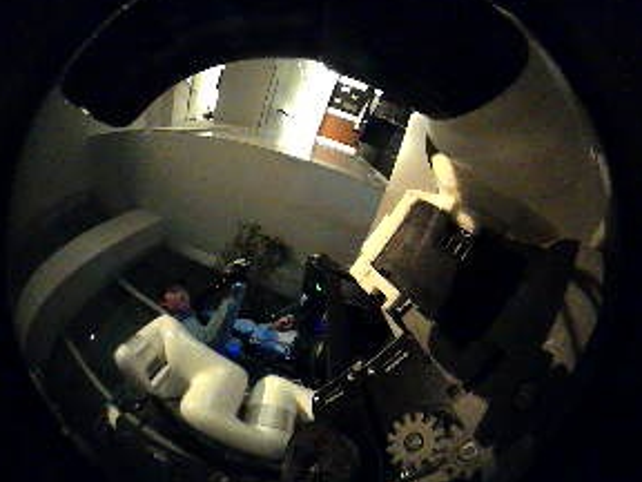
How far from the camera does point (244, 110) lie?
3.403 m

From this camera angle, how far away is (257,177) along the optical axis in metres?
1.802

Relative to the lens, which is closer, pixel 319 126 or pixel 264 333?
pixel 264 333

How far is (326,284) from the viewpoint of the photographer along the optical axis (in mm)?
820

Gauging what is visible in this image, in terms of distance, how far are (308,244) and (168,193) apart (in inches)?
88.39

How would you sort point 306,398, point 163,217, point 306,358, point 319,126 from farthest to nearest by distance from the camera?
point 319,126 → point 163,217 → point 306,358 → point 306,398

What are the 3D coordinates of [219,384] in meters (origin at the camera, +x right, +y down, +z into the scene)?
(-0.164, 0.235, 0.188)

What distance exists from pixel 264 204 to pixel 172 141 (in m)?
1.691

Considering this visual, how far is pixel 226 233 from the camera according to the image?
208.4 centimetres

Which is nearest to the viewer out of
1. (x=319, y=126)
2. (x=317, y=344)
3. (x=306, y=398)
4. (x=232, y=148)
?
(x=306, y=398)

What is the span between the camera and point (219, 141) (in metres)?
1.640

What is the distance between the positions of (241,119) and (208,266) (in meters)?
3.790

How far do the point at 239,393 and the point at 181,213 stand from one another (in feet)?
8.837

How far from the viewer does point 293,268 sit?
224.7 cm

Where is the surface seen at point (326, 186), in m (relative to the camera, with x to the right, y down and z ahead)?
(0.065, -0.605, 1.825)

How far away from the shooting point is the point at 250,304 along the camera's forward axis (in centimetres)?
206.8

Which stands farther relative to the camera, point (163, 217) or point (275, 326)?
point (163, 217)

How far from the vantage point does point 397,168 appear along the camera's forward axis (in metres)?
0.725

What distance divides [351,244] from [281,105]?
4595mm

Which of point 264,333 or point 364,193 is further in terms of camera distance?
point 364,193

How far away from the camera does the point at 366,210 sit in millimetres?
1909

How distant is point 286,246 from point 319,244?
429mm

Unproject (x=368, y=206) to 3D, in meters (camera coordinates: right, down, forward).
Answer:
(0.550, -0.398, 1.889)
